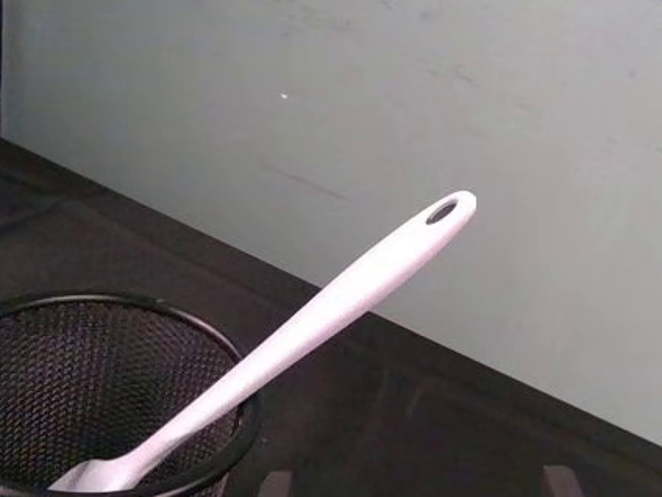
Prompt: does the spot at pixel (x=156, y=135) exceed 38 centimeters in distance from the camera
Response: yes

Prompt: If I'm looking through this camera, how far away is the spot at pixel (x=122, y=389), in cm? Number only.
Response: 22.8

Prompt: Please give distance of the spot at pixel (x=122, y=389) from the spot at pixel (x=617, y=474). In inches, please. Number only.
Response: 11.4

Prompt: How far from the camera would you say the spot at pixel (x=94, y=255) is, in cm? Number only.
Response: 40.9

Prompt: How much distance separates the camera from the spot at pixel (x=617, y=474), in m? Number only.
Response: 0.354

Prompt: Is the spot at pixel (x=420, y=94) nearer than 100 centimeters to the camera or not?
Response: yes

